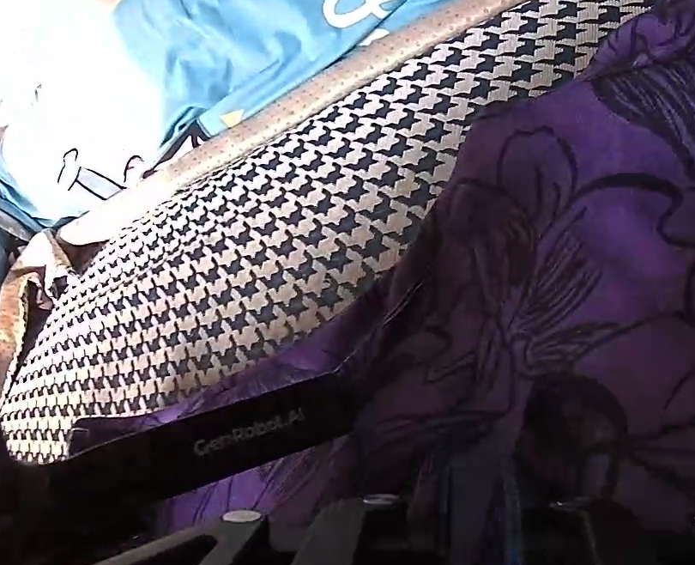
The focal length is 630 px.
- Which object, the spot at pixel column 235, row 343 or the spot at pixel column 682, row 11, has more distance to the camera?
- the spot at pixel column 235, row 343
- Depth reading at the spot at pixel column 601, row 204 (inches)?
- 6.4 inches
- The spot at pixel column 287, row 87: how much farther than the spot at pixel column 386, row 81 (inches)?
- 3.0 inches
